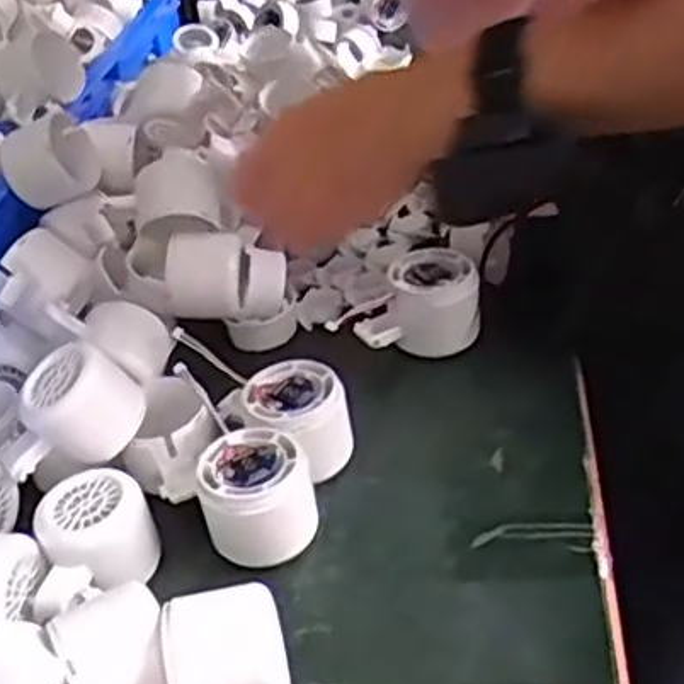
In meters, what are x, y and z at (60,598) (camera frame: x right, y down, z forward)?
(-0.140, 0.127, 0.469)

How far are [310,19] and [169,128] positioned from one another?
0.528m

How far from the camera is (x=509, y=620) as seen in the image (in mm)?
458

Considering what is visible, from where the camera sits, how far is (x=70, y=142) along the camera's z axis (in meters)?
0.678

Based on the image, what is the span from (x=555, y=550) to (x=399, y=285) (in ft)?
0.650

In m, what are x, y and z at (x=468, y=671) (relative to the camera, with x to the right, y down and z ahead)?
(0.056, 0.148, 0.440)

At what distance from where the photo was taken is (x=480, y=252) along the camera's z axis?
633 mm

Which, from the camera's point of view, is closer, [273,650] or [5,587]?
[273,650]

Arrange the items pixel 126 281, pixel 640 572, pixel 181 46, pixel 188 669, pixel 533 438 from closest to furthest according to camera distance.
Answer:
pixel 188 669, pixel 533 438, pixel 126 281, pixel 640 572, pixel 181 46

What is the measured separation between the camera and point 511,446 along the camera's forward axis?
555 millimetres

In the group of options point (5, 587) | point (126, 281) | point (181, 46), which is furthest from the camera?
point (181, 46)

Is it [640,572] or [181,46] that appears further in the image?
[181,46]

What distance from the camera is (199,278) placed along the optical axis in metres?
0.632

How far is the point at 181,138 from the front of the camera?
738mm

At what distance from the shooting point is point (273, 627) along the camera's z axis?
42.4 centimetres

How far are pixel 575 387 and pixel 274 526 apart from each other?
8.31 inches

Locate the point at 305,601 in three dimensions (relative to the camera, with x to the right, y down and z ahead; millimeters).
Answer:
(-18, 129, 481)

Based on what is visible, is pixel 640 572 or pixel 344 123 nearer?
pixel 344 123

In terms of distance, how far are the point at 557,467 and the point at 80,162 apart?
0.393m

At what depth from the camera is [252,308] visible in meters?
0.651

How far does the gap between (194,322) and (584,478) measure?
278 mm

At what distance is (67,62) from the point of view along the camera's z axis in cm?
75.5

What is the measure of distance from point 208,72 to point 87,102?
11.4cm
